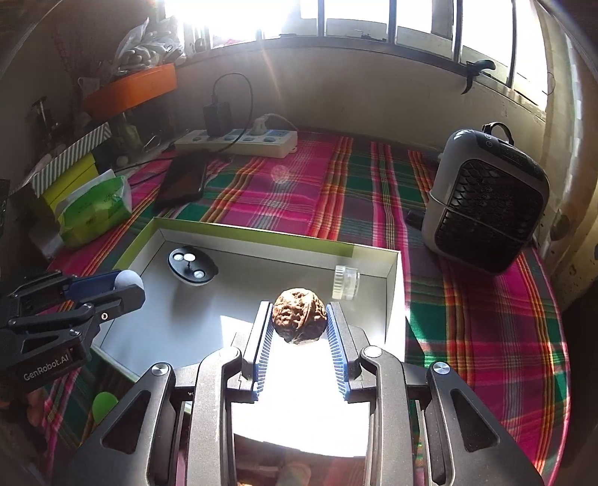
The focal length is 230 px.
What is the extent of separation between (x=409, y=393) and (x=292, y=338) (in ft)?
0.20

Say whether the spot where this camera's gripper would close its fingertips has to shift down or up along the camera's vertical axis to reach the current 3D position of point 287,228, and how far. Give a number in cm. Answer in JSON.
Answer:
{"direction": "up", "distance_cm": 6.0}

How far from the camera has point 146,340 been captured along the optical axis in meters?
0.15

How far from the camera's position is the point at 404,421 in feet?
0.15

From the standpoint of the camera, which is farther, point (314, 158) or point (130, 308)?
point (314, 158)

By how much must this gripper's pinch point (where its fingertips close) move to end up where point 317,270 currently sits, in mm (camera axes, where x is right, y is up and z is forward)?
(16, 19, 71)

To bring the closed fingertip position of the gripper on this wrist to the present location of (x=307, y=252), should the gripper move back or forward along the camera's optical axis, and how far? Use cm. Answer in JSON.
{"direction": "forward", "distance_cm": 6.2}

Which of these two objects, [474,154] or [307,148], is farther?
[307,148]

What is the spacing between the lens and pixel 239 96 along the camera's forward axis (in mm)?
438

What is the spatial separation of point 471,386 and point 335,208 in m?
0.23

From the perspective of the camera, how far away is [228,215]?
0.844 feet

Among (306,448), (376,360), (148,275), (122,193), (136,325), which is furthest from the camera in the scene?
(122,193)

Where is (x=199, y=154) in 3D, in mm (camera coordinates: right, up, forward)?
(-177, 174, 364)

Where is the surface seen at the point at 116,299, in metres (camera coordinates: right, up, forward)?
(-0.121, -0.032, 0.115)

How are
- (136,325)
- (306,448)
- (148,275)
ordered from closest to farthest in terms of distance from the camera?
(306,448), (136,325), (148,275)

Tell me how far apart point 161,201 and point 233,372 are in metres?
0.28

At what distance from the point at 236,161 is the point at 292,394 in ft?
1.12

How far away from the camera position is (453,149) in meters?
0.14

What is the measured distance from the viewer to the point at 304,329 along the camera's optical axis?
0.10 metres

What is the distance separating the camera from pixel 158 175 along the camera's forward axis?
348 millimetres

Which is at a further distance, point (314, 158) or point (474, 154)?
point (314, 158)

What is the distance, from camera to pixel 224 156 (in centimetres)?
37.0

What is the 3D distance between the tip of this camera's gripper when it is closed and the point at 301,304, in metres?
0.02

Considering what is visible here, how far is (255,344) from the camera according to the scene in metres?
0.09

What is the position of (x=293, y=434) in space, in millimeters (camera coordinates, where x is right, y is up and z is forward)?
(-3, -118, 113)

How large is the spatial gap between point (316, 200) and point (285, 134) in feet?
0.60

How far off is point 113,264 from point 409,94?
566 mm
